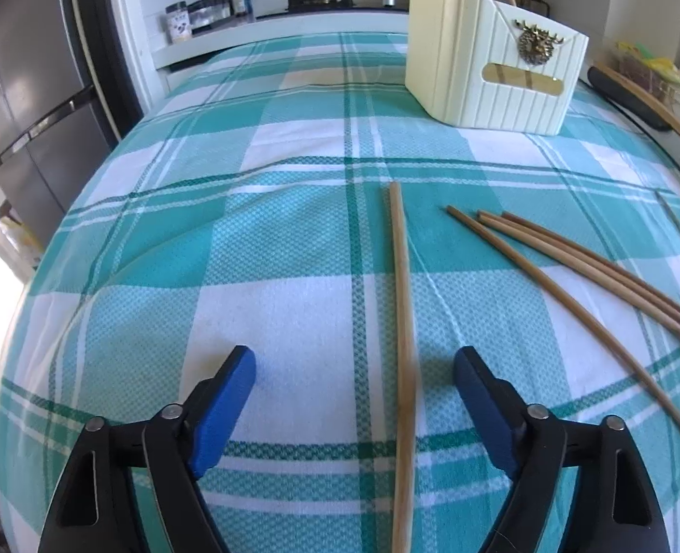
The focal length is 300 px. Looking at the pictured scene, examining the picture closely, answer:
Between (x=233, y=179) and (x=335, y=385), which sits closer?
(x=335, y=385)

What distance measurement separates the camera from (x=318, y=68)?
1.118 feet

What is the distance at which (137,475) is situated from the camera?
0.09 m

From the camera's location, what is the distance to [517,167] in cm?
19.5

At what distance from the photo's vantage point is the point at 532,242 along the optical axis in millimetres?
148

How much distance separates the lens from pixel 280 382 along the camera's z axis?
11.6 centimetres

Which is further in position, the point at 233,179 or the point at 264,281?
the point at 233,179

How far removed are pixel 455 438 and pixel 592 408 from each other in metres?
0.07

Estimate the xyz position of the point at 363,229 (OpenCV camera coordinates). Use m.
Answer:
(0.013, -0.025, 0.160)

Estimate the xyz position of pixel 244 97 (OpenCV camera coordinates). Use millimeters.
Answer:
(-114, -208, 291)

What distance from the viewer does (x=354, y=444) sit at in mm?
100

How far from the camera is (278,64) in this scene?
374 mm

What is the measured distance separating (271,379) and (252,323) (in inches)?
1.12

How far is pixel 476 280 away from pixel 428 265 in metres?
0.03

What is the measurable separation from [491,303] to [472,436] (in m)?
0.06

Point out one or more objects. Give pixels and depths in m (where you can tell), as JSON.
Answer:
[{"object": "teal checked cloth", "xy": [259, 242], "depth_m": 0.160}, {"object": "cream ribbed holder", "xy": [490, 78], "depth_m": 0.187}, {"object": "long wooden chopstick", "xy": [399, 266], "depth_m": 0.144}, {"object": "grey fridge", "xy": [17, 96]}]

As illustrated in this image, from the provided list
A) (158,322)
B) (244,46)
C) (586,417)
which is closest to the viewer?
(586,417)

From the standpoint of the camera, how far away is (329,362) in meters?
0.12
